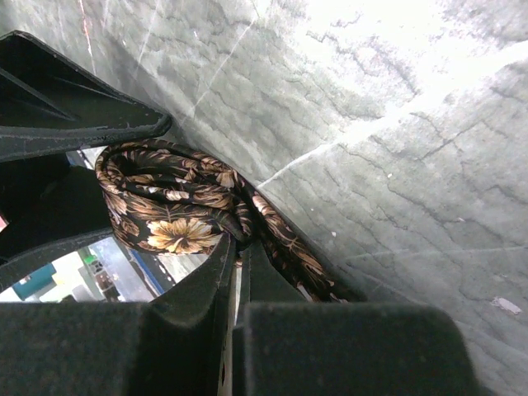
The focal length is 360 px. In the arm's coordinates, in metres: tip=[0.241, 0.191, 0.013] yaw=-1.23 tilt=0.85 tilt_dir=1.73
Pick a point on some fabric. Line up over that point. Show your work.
Fabric: at (237, 242)
Where the gripper would land: (256, 232)
Offset right in the image ≈ 0.008 m, ignoring height (the point only appears left of the landing spot because of the viewpoint)
Offset up in the image ≈ 0.013 m, ignoring height (the point only appears below the landing spot because of the viewpoint)
Image right, in the arm's axes = (cos(yaw), sin(yaw)) = (cos(-1.23), sin(-1.23)) = (0.334, -0.942)
Image up, in the arm's axes = (-sin(yaw), cos(yaw)) = (0.942, 0.334)
Move = offset right * image right + offset up * image up = 0.008 * (0.334, -0.942) + 0.013 * (0.942, 0.334) = (0.015, -0.003) m
New position = tip + move = (0.241, 0.191) + (0.015, -0.003) = (0.256, 0.188) m
Distance to move = sqrt(0.015^2 + (-0.003)^2) = 0.015 m
Lined up to begin with (within 0.02 m)? 0.015 < 0.02, so yes
